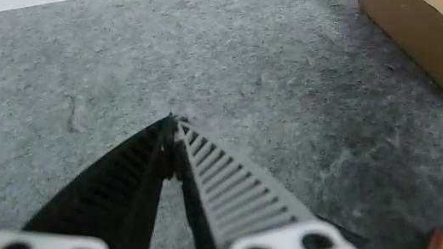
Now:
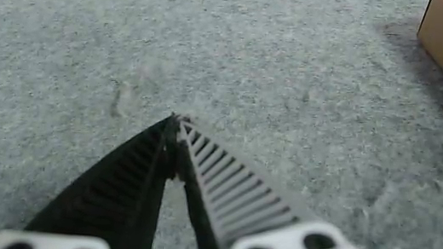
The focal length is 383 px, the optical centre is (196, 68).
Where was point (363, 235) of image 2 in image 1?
[323, 203]
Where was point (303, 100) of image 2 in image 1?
[257, 83]
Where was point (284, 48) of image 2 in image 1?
[234, 35]
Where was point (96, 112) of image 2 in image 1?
[54, 132]
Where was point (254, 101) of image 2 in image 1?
[209, 92]
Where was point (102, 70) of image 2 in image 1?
[56, 88]
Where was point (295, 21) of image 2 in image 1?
[242, 8]
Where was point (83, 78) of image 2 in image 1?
[36, 100]
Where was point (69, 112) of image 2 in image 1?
[26, 136]
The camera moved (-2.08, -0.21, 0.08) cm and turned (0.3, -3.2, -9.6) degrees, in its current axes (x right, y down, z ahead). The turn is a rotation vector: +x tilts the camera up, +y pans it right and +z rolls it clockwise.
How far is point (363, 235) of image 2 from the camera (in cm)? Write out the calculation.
Same point in image 1: (323, 203)
Lens distortion: small
Corrected for the turn = (323, 203) rotated by (-0.3, 3.2, 9.6) degrees = (322, 229)
Parallax in x = 322 - 363 = -41 px
Pixels from centre = 322 - 196 = 126 px
Depth = (focal length * move right - pixels from centre * move ahead) / parallax = (383 * (-2.08) - 126 * 0.08) / (-41) = (-796.64 - 10.08) / (-41) = -806.72 / (-41) = 19.7 cm
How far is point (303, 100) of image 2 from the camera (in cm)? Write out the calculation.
Same point in image 1: (257, 83)
Lens distortion: small
Corrected for the turn = (257, 83) rotated by (-0.3, 3.2, 9.6) degrees = (275, 97)
Parallax in x = 275 - 303 = -28 px
Pixels from centre = 275 - 196 = 79 px
Depth = (focal length * move right - pixels from centre * move ahead) / parallax = (383 * (-2.08) - 79 * 0.08) / (-28) = (-796.64 - 6.32) / (-28) = -802.96 / (-28) = 28.7 cm
